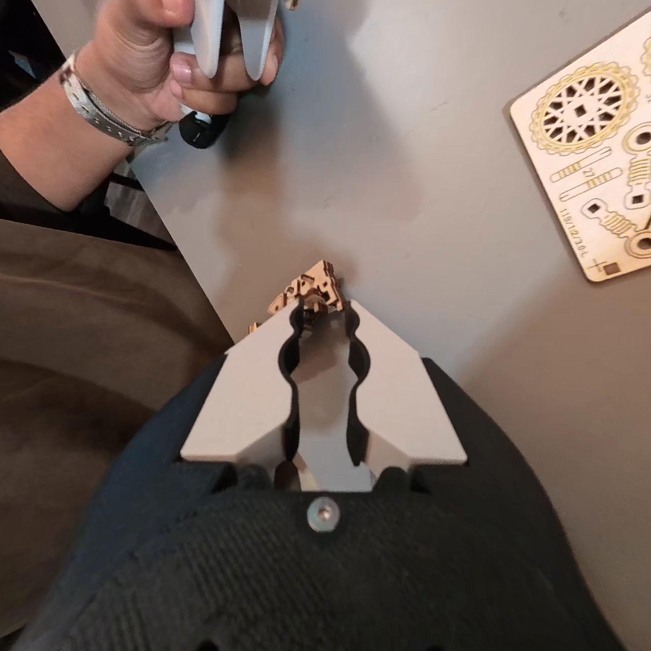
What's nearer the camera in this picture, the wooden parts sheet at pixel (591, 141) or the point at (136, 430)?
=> the wooden parts sheet at pixel (591, 141)
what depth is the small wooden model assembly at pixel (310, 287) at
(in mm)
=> 168 mm
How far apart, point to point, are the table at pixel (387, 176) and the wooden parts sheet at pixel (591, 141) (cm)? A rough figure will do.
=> 9 cm
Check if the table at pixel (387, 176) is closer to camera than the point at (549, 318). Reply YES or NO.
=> NO
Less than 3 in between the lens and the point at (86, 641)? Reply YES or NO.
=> YES
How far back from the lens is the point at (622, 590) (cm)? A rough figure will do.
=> 12 cm
